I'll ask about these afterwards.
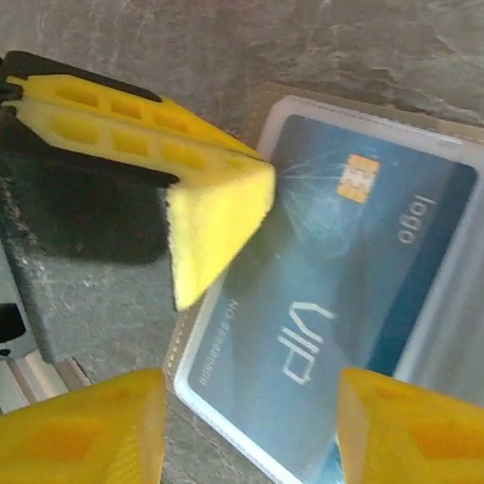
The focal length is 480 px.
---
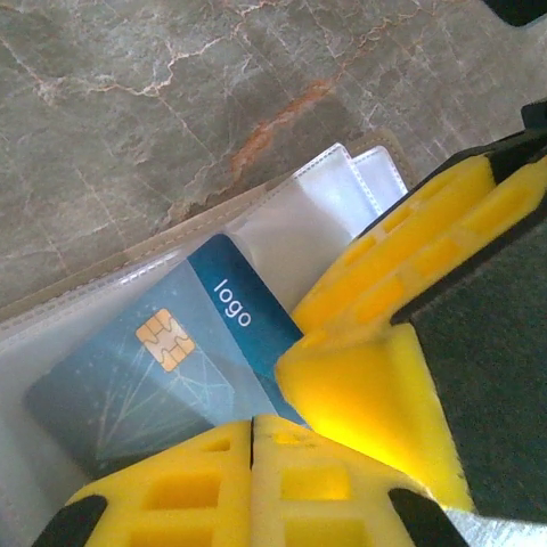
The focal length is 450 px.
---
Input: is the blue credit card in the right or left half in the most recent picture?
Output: left
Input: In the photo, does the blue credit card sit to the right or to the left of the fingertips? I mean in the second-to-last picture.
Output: right
